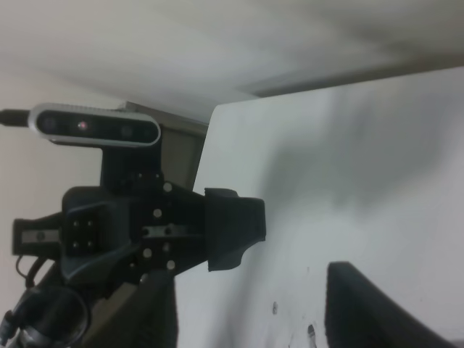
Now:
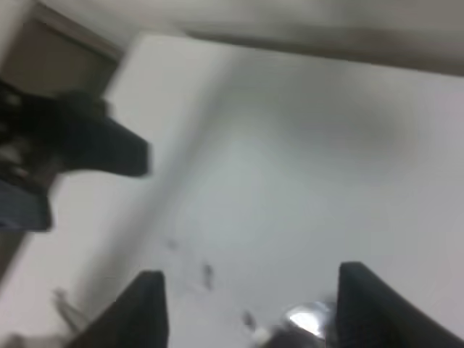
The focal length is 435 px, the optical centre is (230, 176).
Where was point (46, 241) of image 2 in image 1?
hidden
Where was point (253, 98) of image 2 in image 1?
[314, 141]
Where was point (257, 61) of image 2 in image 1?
[312, 103]
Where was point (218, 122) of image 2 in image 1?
[288, 172]
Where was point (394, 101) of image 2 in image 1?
[449, 106]
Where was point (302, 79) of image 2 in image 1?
[355, 109]
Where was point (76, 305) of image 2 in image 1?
out of view
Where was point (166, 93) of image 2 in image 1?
[240, 157]
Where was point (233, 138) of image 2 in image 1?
[303, 185]
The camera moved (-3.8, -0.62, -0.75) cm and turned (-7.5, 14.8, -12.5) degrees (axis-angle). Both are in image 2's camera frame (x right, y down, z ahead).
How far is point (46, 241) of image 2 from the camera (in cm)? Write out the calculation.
Match in image 1: hidden, so can't triangulate
Estimated depth ≈ 72.1 cm
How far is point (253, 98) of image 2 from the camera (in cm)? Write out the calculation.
Match in image 1: (314, 141)
Lens distortion: small
Without the rotation = (314, 141) rotated by (7.5, -14.8, 12.5) degrees = (214, 91)
Shift in x = 214 − 253 = -39 px
Pixels from centre = 214 − 230 = -16 px
Depth = (focal length × move right − pixels from centre × move ahead) ÷ shift = (435 × (-3.8) − (-16) × (-0.75)) ÷ (-39) = (-1653 − 12) ÷ (-39) = -1665 ÷ (-39) = 42.7 cm
